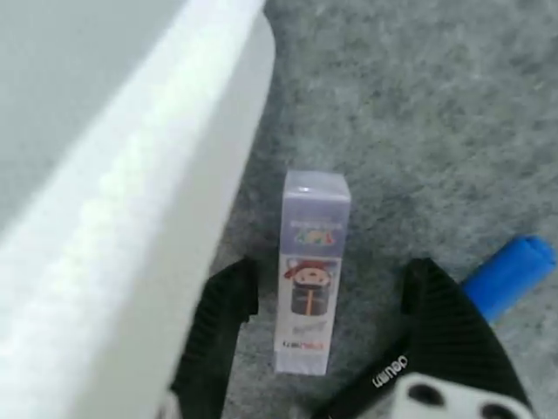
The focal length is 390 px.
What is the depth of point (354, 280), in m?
0.120
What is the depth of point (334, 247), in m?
0.097
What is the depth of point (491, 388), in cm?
7.5
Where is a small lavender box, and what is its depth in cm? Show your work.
Location: (316, 196)
Endpoints: (279, 270), (339, 275)
Size in pixels = √((339 − 279)² + (275 − 270)²) = 60 px
True size ≈ 1.5 cm
Distance from the camera = focal length × true size ÷ size in pixels = 390 × 1.5 ÷ 60 = 9.8 cm
